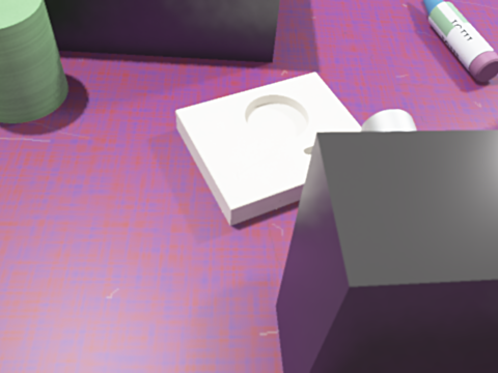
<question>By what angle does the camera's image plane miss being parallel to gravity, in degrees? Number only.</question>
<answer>52</answer>
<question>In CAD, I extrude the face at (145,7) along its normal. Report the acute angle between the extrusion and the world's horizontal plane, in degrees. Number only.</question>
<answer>0</answer>
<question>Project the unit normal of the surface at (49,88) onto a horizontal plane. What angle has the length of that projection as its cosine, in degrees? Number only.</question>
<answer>0</answer>
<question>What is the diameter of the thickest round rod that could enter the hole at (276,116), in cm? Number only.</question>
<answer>3.4</answer>
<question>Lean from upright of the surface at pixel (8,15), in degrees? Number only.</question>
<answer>90</answer>
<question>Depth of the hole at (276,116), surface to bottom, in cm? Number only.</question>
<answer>0.6</answer>
